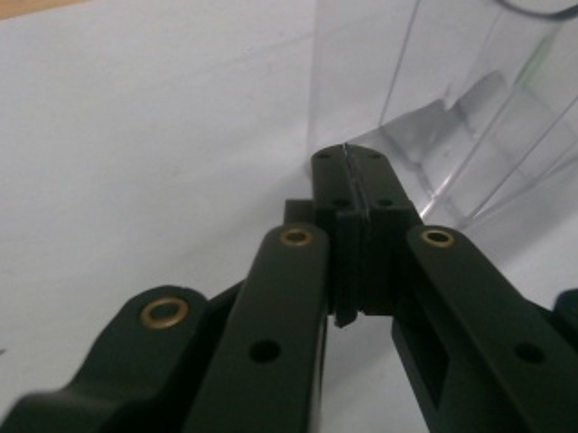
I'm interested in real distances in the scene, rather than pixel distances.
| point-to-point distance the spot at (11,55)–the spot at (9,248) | 10.7 cm. |
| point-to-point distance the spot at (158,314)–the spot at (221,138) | 11.8 cm. |
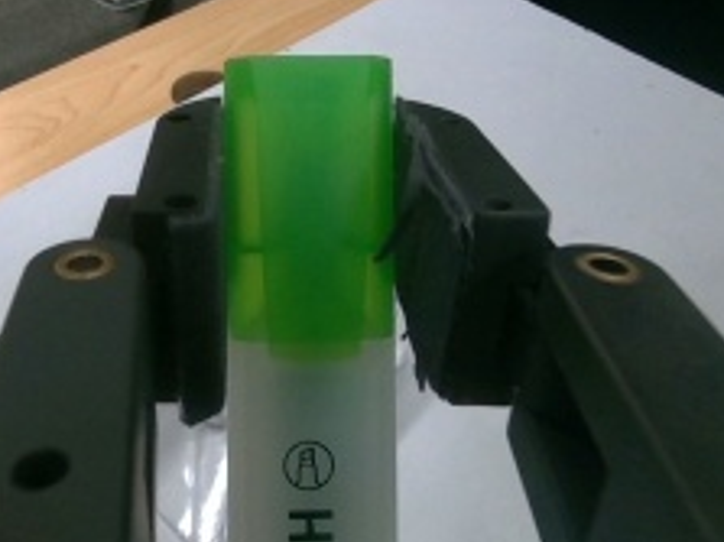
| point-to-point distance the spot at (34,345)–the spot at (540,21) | 53.7 cm. |
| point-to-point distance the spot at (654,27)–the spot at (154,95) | 96.7 cm. |
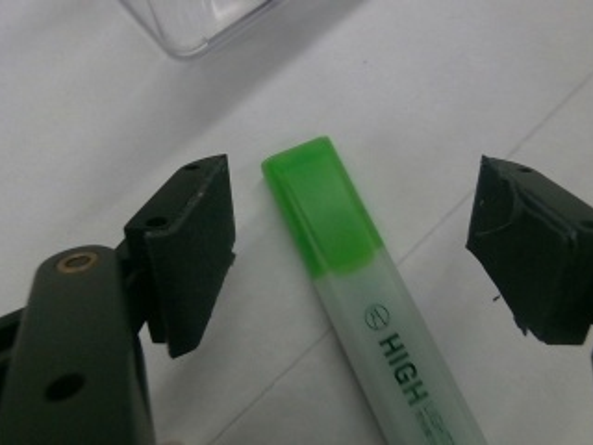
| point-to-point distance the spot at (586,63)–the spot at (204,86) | 14.9 cm. |
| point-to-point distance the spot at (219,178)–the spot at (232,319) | 4.6 cm. |
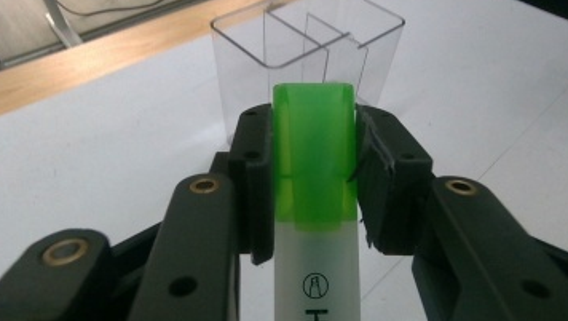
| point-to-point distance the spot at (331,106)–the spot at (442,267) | 5.2 cm. |
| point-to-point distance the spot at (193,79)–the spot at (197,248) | 29.9 cm. |
